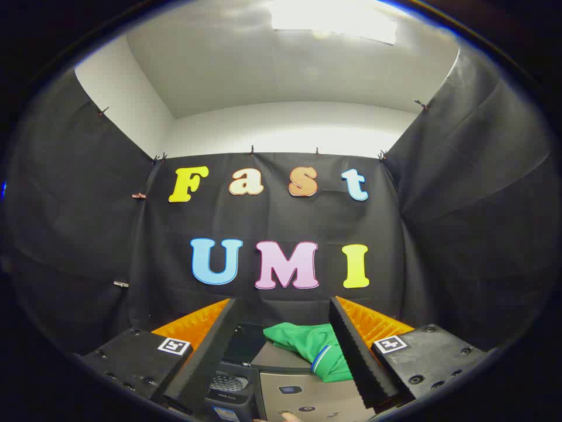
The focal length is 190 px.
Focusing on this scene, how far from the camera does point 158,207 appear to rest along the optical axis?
3.821ft

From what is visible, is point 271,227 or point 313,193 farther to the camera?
point 313,193

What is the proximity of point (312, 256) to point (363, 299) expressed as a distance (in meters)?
0.419

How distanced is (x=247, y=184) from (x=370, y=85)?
6.643 ft

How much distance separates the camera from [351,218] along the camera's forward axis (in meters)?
1.140

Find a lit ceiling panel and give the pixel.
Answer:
[333, 20]

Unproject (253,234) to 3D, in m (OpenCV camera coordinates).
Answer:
(-0.162, 0.157, 1.097)

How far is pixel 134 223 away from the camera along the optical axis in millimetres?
1063

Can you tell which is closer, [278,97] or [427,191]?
[427,191]

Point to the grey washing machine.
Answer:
[309, 395]

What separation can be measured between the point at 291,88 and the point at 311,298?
93.51 inches

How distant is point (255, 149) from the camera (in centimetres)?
152.2

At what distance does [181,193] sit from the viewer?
1.226 metres

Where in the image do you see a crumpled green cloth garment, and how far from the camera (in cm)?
(315, 347), 27.7 cm

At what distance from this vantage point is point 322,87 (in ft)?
5.792

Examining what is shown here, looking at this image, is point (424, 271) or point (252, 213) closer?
point (424, 271)

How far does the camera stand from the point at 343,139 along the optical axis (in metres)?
1.590

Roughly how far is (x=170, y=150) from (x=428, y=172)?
2.236 meters

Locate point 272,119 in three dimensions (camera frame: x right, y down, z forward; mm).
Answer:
(-94, -1106, 1802)

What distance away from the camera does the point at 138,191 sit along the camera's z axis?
3.787 feet
